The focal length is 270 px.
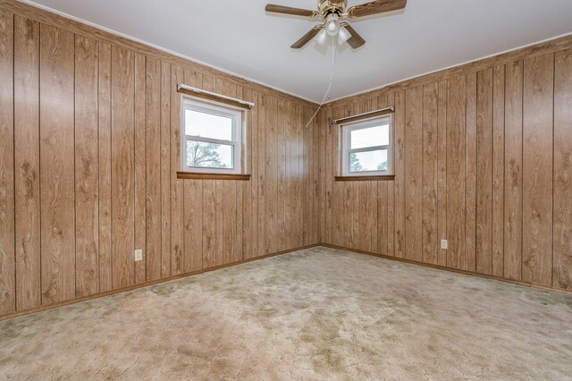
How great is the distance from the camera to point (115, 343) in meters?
1.75

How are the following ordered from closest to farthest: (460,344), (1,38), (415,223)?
(460,344), (1,38), (415,223)

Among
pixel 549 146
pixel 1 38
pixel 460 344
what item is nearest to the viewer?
pixel 460 344

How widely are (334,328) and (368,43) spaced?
2695 mm

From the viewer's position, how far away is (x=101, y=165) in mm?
2553

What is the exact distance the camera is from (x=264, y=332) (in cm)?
190

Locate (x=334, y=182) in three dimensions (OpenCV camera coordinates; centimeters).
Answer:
(83, -15, 463)

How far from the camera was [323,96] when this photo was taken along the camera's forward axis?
4.46 metres

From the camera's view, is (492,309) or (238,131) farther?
(238,131)

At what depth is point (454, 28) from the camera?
251 centimetres

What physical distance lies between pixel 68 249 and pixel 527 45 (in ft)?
16.0

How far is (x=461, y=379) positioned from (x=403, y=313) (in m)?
0.76

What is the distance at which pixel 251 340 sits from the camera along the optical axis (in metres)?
1.80

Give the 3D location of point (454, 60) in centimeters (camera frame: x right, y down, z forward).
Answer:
(198, -153, 318)

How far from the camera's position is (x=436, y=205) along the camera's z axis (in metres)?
3.49

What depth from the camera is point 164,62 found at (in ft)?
9.73

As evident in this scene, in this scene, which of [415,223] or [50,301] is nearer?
[50,301]

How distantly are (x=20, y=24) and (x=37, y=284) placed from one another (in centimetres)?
211

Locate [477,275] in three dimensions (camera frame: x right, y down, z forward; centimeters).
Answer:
(222, 98, 313)

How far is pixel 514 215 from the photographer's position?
2.91 metres

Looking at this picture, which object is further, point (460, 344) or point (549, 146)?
point (549, 146)

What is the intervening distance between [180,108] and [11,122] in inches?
56.0

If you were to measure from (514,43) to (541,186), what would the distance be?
150cm
